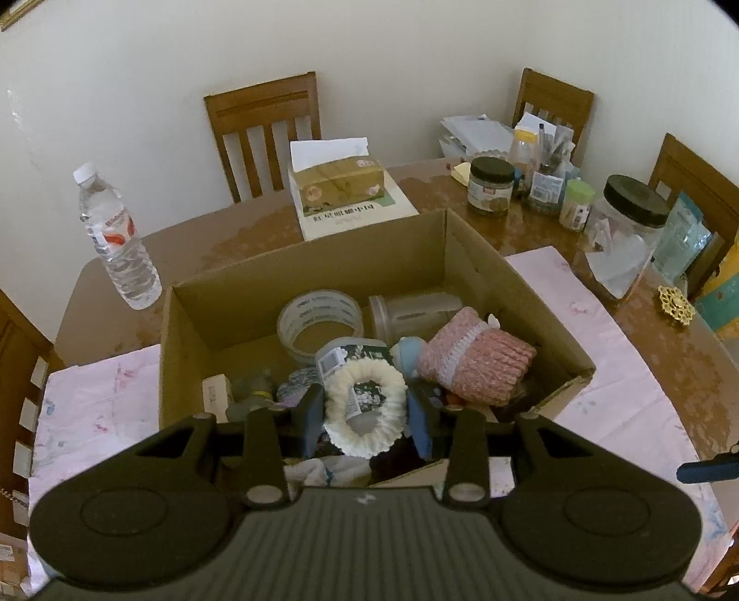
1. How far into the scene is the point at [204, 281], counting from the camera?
It's 0.291 m away.
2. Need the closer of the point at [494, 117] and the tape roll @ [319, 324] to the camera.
The nearer one is the tape roll @ [319, 324].
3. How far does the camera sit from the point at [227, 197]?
I'd estimate 1.201 m.
